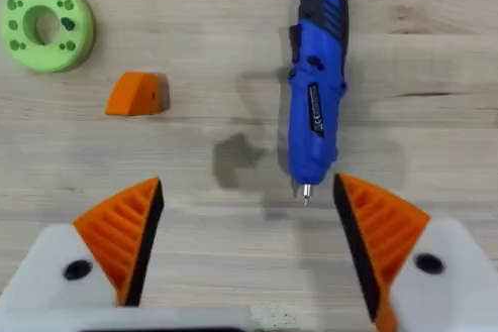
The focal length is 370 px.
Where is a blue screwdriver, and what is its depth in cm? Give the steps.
Position in the image: (320, 29)
Edge pixels: (291, 95), (344, 95)
Size in pixels = 344 - 291 = 53 px
Physical size: about 4.9 cm
Distance from the camera = focal length * physical size / size in pixels = 370 * 4.9 / 53 = 34.2 cm
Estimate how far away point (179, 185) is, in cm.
40.0
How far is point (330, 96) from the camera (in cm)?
33.8
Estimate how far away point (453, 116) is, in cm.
37.2
